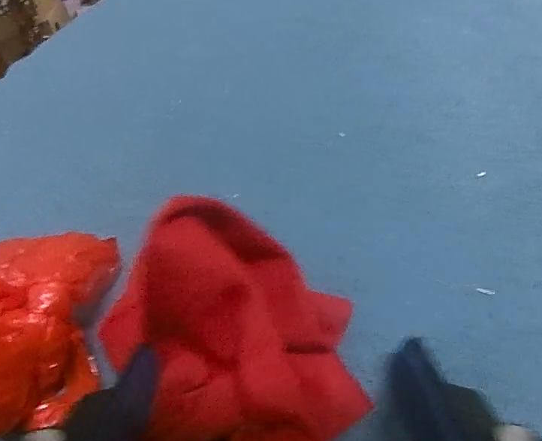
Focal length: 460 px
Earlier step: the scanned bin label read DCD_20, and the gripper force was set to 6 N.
**Question:** Is the blue bench @ (503,108) nearer the camera than the surface at (386,295), or is it the reverse?
**Answer:** That's the surface at (386,295).

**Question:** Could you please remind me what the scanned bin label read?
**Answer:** DCD_20

**Question:** What's the depth to the surface at (366,7)?
**Answer:** 26.0 centimeters or so.

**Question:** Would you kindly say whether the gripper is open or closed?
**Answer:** It is open.

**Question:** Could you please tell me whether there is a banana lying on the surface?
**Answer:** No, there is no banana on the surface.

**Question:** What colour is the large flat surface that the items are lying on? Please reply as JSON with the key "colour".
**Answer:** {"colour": "blue"}

